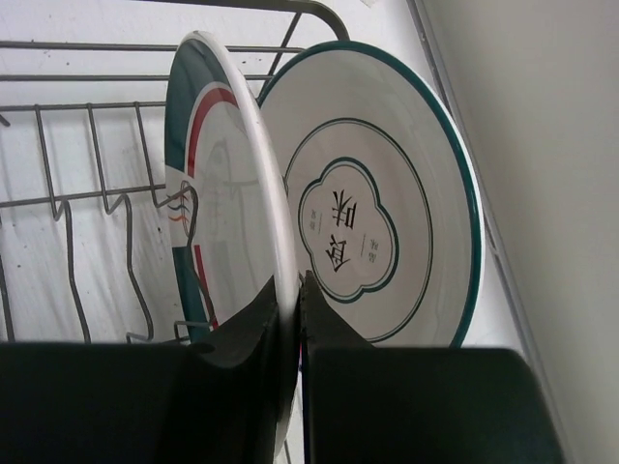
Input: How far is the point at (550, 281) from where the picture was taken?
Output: Roughly 39.3 cm from the viewpoint.
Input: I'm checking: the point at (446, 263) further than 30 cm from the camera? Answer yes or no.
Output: no
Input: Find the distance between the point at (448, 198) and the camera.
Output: I'd say 16.4 cm.
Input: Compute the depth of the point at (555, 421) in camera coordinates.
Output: Approximately 43.5 cm.
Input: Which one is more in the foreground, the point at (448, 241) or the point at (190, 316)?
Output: Should be the point at (448, 241).
